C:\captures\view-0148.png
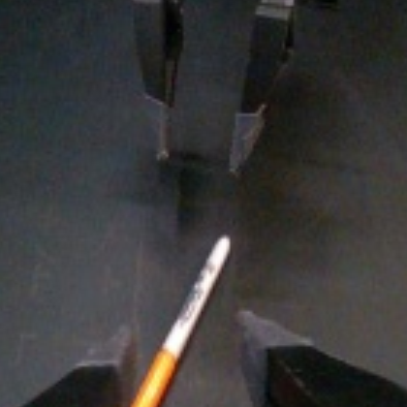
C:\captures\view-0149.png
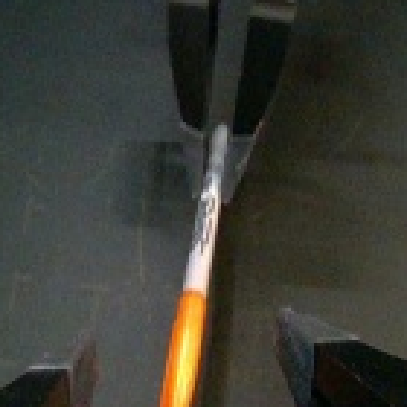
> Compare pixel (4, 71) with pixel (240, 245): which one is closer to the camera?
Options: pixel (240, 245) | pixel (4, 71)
pixel (240, 245)
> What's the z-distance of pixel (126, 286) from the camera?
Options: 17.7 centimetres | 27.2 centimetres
27.2 centimetres
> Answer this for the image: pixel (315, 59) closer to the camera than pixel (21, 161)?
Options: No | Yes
No
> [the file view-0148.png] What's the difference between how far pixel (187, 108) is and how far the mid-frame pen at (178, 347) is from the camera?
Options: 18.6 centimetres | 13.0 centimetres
13.0 centimetres
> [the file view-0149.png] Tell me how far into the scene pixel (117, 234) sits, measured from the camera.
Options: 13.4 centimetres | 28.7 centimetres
28.7 centimetres
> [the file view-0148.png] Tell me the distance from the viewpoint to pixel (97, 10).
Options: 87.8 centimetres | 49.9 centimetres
49.9 centimetres
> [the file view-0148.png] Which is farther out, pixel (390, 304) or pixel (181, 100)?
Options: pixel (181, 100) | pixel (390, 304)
pixel (181, 100)
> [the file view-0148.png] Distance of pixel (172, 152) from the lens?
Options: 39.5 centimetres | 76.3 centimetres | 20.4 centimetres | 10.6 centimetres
39.5 centimetres
